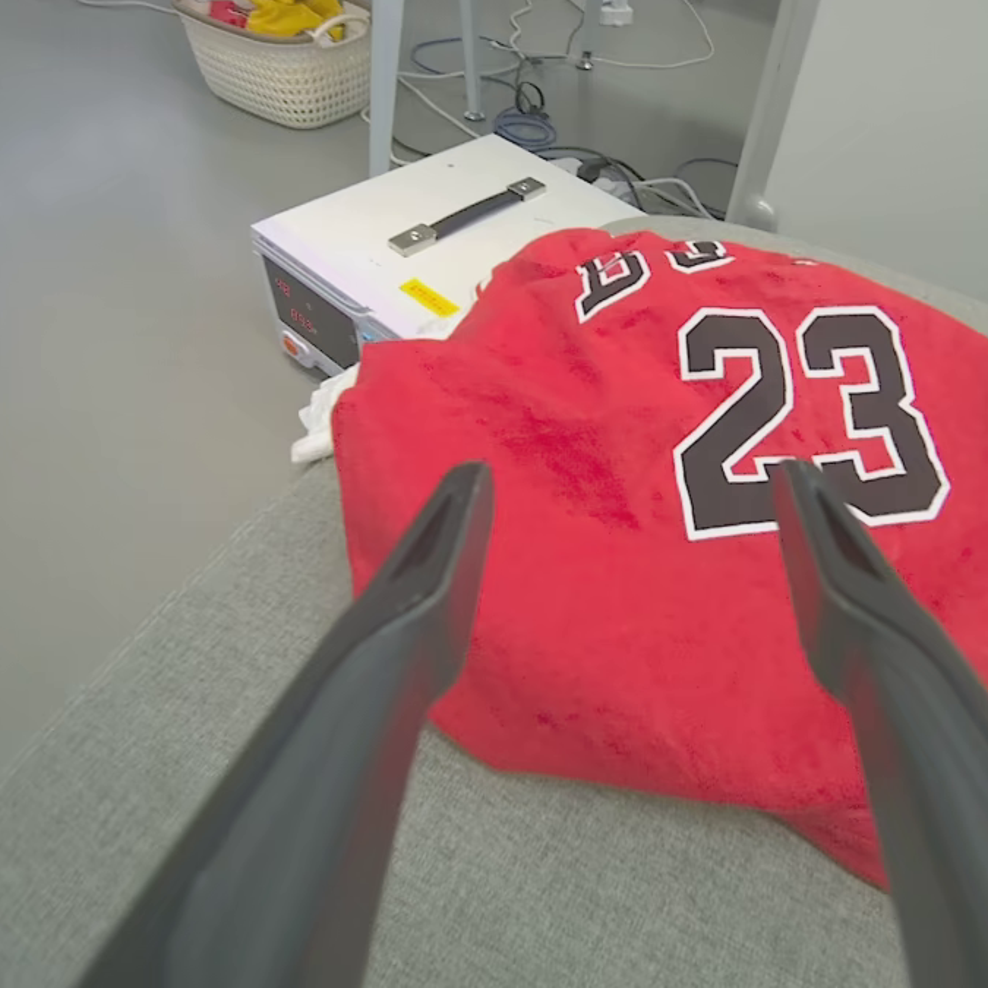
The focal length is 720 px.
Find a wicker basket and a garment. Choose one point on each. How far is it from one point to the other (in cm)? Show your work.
Wicker basket: pixel (293, 78), depth ≈ 107.8 cm
Garment: pixel (652, 360), depth ≈ 23.2 cm
Difference in the image plane ≈ 71.1 cm
Depth difference = 107.8 − 23.2 = 84.6 cm
Total distance = √(difference in the image plane² + depth difference²) = √(71.1² + 84.6²) = 110.5 cm
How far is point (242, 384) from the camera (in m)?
0.790
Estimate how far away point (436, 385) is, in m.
0.217
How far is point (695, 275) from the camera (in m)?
0.242
